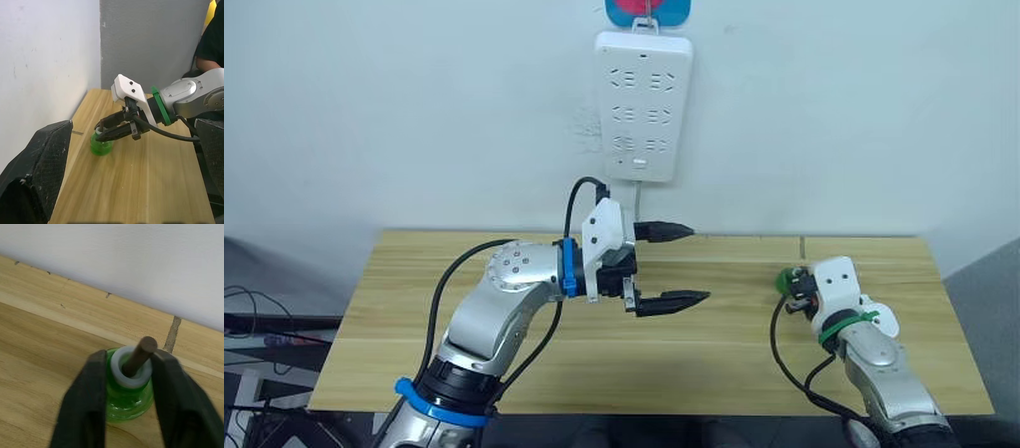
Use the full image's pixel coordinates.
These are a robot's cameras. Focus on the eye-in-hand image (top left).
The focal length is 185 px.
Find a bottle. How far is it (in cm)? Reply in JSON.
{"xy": [100, 146], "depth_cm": 34.3}
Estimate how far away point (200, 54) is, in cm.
85.9
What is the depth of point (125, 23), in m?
0.65
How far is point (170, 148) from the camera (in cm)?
36.4
